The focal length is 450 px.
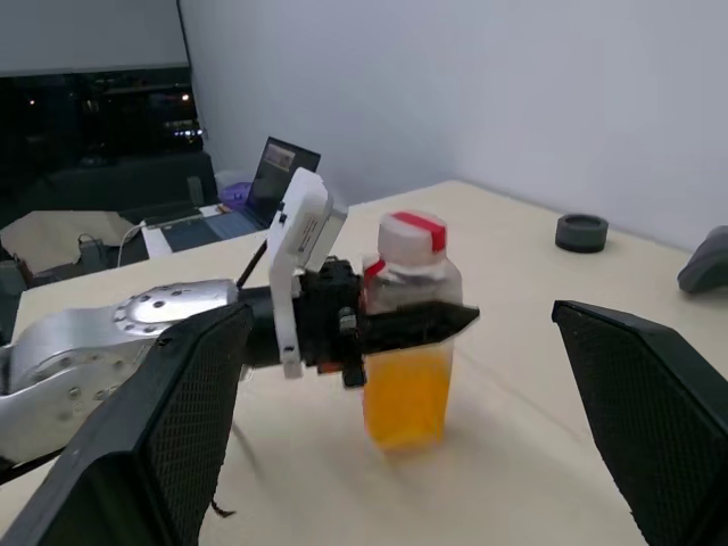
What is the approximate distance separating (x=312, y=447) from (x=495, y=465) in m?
0.134

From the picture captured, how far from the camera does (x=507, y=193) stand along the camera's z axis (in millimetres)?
845

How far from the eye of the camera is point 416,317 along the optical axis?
10.06 inches

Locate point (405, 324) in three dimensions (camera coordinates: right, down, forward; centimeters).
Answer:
(2.7, 2.9, 25.5)

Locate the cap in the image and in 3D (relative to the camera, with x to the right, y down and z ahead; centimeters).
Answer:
[410,236], at (2.8, -2.0, 24.1)

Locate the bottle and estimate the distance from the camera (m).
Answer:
[408, 398], 0.301 m

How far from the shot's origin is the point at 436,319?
257 millimetres

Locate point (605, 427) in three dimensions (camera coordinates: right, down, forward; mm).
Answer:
(46, 29, 82)

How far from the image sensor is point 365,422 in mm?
328

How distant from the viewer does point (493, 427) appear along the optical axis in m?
0.349

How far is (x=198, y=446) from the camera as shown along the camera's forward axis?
0.231 feet

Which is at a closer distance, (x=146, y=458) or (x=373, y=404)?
(x=146, y=458)

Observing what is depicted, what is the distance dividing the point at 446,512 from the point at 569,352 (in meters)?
0.236

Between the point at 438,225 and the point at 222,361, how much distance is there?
18.6 cm

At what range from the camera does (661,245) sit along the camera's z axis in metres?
0.631

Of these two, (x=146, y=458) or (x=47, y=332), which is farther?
(x=47, y=332)

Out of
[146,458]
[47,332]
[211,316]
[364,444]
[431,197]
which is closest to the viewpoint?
[146,458]

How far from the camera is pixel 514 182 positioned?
82.6 cm
